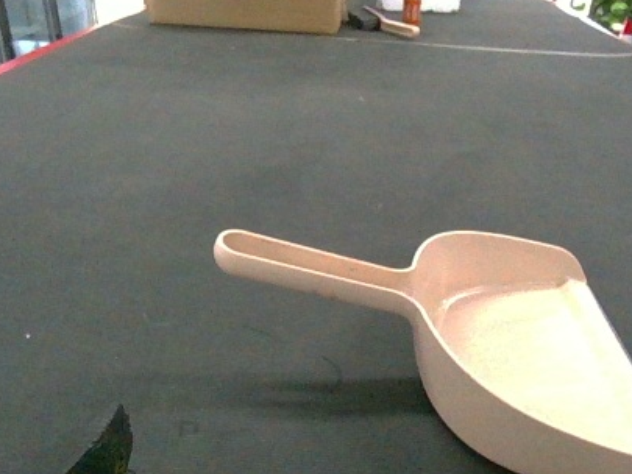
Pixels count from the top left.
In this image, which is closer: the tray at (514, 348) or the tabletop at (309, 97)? The tray is nearer the lens.
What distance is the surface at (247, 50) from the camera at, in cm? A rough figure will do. I'd say 141 centimetres.
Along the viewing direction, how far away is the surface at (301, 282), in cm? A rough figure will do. Maybe 38 centimetres.
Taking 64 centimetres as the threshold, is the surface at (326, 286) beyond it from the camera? Nope
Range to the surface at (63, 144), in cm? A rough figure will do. Depth: 84 centimetres.
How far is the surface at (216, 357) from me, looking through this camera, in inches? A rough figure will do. The camera is 17 inches from the surface at (216, 357).
